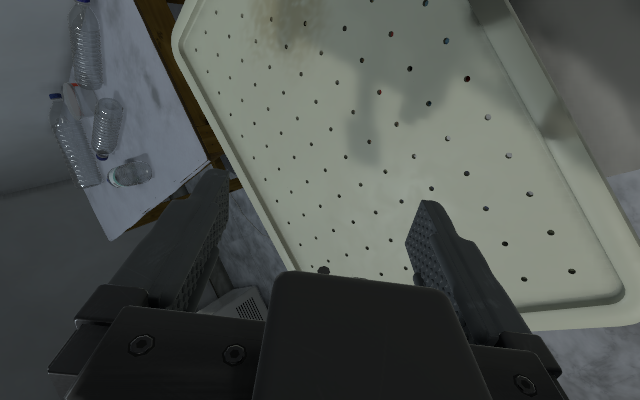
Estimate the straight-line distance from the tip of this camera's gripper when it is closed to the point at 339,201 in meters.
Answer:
0.16

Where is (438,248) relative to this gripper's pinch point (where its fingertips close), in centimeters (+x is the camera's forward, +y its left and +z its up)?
(-3.4, -4.4, -1.4)

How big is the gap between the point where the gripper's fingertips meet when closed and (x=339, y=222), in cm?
16.6

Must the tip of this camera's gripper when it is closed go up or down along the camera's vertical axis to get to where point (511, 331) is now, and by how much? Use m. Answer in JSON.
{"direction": "down", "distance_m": 0.033}

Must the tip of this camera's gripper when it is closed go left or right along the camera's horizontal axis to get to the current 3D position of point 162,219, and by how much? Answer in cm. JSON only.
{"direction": "left", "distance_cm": 5.5}

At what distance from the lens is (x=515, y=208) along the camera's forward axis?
21.8 cm

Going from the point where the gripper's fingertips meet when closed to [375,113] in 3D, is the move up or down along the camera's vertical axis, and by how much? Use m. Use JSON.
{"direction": "up", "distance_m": 0.074}

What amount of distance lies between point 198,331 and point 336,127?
0.24 meters

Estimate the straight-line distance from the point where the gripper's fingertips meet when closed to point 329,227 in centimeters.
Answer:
17.7

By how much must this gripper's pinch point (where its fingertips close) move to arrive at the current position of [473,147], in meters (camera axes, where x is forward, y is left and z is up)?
(0.064, -0.104, 0.041)

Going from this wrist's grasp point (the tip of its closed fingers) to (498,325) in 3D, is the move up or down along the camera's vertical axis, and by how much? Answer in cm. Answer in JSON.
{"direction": "down", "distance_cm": 3.2}

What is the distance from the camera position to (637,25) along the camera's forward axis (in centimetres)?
28.9

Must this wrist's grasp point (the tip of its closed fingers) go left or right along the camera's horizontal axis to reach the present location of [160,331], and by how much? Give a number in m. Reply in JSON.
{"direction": "left", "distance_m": 0.034}

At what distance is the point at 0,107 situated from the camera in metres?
1.03

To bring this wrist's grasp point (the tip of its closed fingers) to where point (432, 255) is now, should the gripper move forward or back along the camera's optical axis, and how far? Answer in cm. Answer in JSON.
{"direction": "back", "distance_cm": 2.6}

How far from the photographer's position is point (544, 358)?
8.5 centimetres

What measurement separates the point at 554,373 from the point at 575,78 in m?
0.36

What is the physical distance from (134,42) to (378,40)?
692 mm

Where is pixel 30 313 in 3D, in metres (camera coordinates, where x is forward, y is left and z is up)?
(1.662, 1.493, -0.585)

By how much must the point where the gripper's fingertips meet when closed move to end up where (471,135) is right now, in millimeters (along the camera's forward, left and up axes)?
(62, -102, 49)
